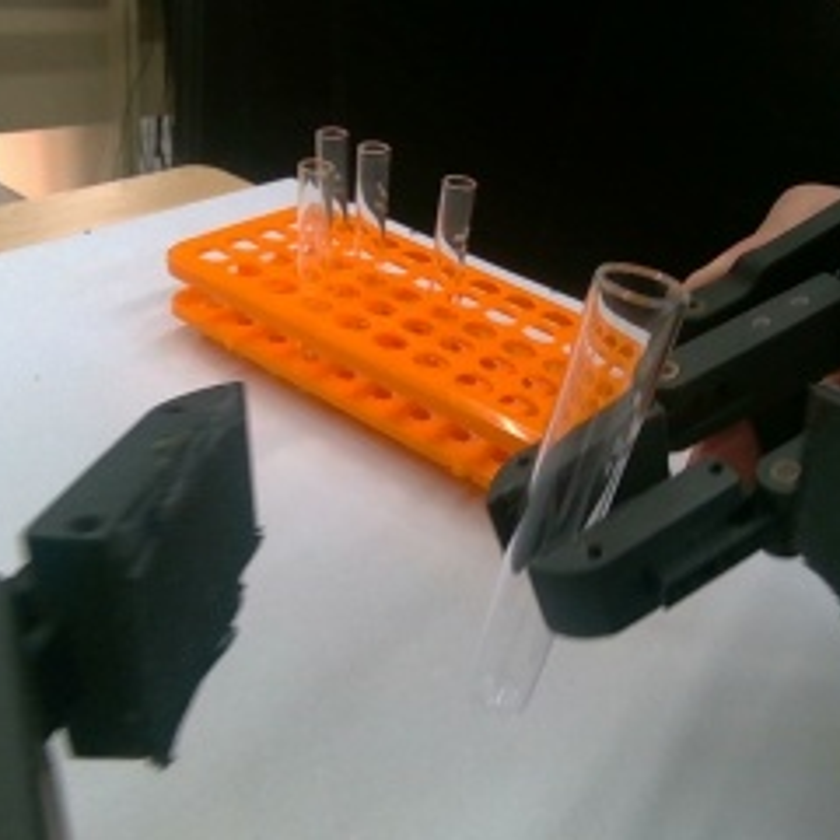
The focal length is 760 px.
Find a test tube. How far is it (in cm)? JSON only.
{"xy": [635, 295], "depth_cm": 11.7}
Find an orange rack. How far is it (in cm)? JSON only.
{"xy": [435, 358], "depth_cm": 34.8}
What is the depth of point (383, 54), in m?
1.244
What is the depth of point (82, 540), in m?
0.069
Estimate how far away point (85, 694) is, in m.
0.073
